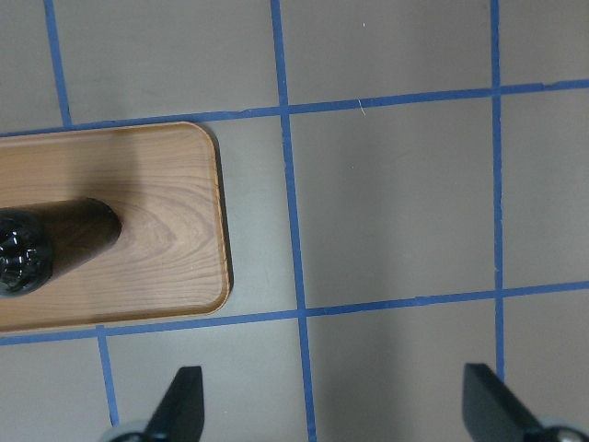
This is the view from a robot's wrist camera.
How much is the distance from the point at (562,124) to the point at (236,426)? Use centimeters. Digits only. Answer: 53.5
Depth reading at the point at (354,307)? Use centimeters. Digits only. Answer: 51.9
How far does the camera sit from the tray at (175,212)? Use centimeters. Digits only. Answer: 49.4
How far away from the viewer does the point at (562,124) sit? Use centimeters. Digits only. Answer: 49.5
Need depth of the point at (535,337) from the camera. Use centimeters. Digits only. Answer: 53.2
